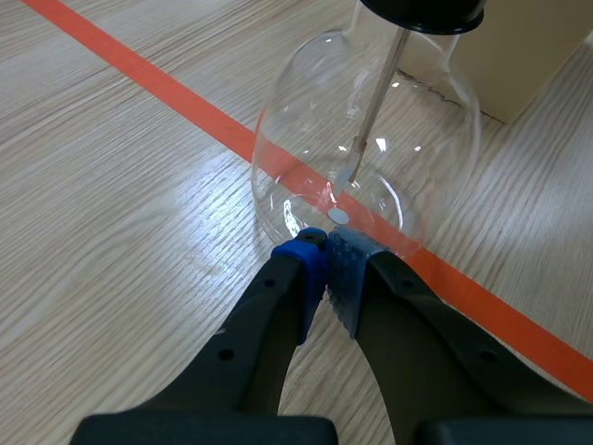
extra depth of the spot at (518, 167) over the spot at (191, 282) = 6.7 cm
the spot at (191, 282) to the spot at (127, 38) straight line = 19.4 cm
nearer item, the spot at (209, 154) vs the spot at (400, 385) = the spot at (400, 385)
depth of the spot at (82, 29) = 26.1 cm
